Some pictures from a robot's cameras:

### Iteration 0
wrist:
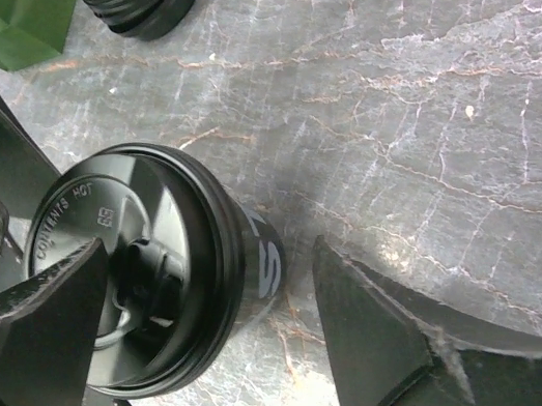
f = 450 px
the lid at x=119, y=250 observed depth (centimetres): 14.1

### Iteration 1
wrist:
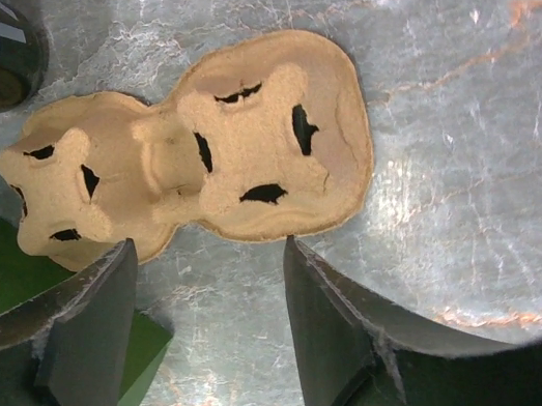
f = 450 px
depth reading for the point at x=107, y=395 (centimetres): 11.0
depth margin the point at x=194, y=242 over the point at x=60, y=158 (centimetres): 4.7
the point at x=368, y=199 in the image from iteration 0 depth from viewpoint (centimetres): 21.8

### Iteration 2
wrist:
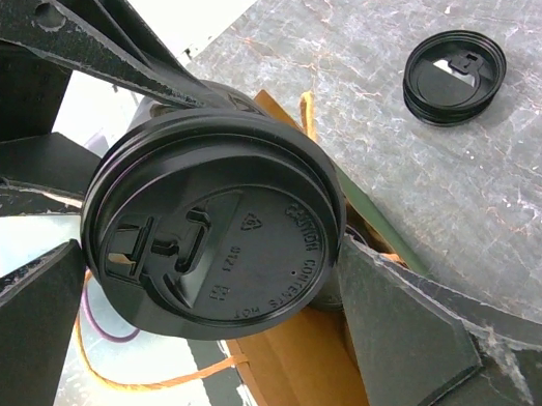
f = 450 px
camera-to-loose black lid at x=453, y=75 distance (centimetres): 49.0

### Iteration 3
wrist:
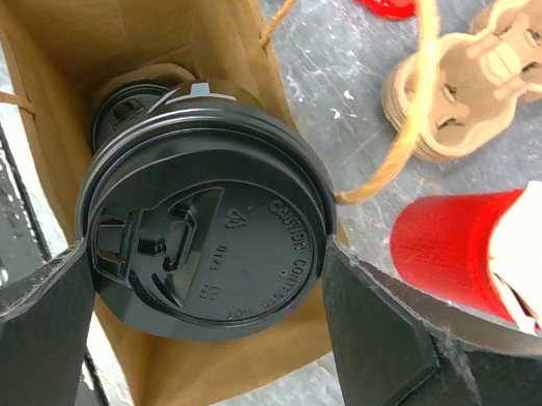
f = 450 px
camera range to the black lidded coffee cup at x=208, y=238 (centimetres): 14.1
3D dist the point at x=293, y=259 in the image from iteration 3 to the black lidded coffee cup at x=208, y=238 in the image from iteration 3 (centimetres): 2.9
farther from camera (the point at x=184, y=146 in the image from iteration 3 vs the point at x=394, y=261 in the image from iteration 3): point at x=394, y=261 in the image from iteration 3
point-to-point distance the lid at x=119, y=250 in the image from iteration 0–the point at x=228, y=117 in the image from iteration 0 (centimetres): 15.6
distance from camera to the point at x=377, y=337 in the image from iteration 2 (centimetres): 11.8
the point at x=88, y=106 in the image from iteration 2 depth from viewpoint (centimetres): 80.9
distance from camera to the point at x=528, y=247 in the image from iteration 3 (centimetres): 34.8
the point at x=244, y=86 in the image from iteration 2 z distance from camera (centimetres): 66.3
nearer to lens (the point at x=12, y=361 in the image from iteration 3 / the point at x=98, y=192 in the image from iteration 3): point at x=12, y=361 in the image from iteration 3
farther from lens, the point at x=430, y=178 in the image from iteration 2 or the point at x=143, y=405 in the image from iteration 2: point at x=143, y=405 in the image from iteration 2
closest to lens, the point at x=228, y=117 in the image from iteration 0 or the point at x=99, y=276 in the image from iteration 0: point at x=99, y=276 in the image from iteration 0
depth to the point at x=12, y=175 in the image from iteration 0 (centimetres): 17.8
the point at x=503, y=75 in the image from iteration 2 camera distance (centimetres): 46.8
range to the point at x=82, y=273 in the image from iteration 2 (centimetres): 13.9
